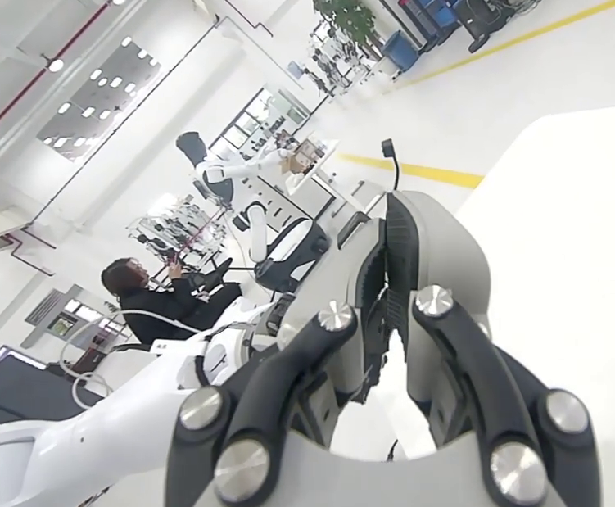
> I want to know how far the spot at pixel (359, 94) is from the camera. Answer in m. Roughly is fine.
5.55 m from the camera.
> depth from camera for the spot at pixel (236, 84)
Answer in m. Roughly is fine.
6.38 m, roughly.
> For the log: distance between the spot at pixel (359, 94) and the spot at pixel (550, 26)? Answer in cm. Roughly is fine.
About 359 cm, straight-line.
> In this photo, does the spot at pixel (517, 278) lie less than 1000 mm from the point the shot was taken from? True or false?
True
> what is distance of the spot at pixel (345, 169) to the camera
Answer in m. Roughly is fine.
4.10 m.
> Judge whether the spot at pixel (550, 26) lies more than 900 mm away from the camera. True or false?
True
